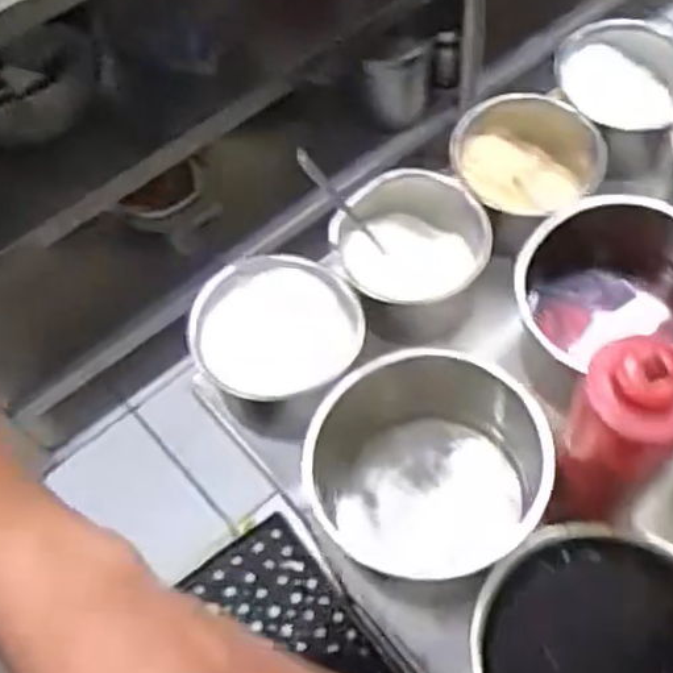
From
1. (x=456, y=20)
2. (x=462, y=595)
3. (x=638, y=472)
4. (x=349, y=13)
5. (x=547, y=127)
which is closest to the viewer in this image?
(x=638, y=472)

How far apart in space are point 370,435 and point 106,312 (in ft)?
2.675

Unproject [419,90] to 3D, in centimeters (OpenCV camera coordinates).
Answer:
(13.4, -39.2, 136.1)

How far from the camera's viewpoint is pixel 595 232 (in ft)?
2.008

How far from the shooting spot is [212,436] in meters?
1.418

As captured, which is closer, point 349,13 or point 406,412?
point 406,412

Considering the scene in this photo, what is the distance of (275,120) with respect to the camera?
150.1 cm

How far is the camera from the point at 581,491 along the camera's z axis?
1.796 feet

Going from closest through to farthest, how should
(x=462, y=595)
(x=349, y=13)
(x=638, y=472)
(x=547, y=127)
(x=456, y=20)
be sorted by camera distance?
(x=638, y=472)
(x=462, y=595)
(x=547, y=127)
(x=349, y=13)
(x=456, y=20)

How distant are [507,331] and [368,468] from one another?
0.151 meters

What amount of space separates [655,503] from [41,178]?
843mm

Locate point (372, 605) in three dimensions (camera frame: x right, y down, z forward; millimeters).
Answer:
(26, 183, 592)

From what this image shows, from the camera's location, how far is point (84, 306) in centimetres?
134.0

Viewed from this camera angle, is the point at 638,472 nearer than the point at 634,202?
Yes

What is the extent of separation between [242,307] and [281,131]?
0.938 metres

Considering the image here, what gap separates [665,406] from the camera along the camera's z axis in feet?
1.406

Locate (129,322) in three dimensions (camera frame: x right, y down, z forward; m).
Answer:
(-0.306, -0.022, 1.352)

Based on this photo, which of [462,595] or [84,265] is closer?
[462,595]

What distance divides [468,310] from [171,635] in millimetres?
438

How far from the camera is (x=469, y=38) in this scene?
1.353 meters

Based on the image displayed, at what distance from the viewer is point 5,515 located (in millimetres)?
328

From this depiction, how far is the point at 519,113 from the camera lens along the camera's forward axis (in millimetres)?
683

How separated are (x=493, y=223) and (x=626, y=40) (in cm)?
21.7
